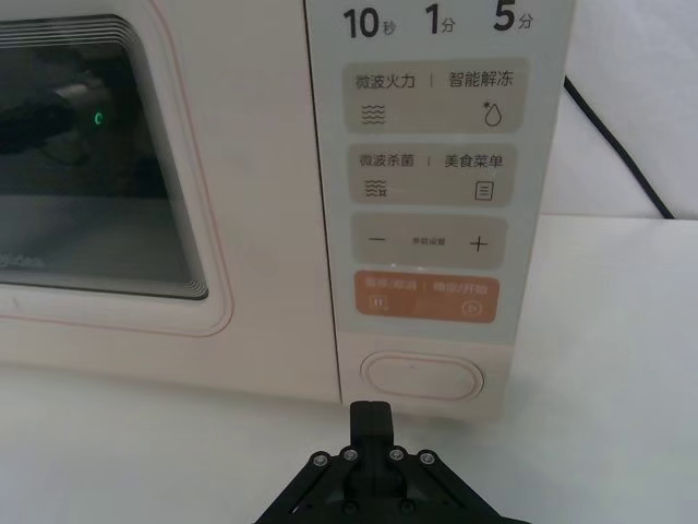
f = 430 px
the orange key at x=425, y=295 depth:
18.1 cm
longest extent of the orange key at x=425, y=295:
6.0 cm
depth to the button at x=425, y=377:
20.5 cm
